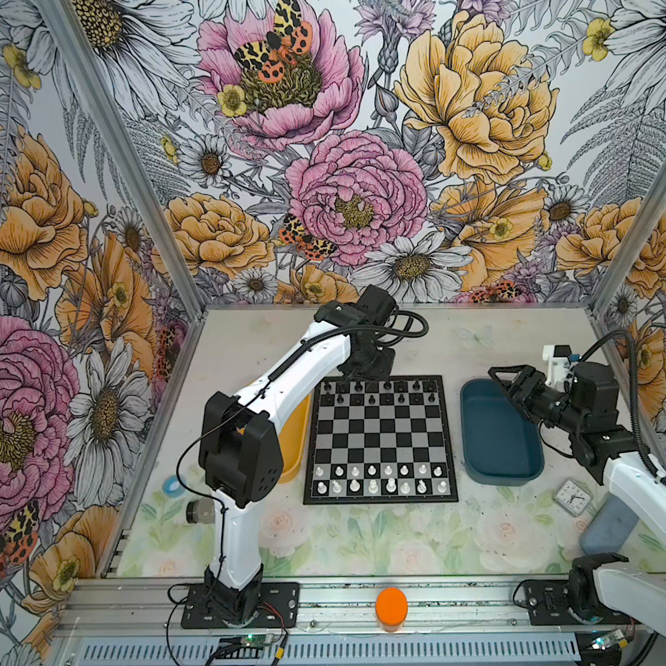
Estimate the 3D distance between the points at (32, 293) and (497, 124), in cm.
91.7
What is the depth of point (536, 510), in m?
0.865
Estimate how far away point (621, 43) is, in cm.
78.2
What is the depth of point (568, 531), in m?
0.840
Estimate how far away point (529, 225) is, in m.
1.075
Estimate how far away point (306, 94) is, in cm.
84.7
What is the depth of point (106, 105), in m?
0.824
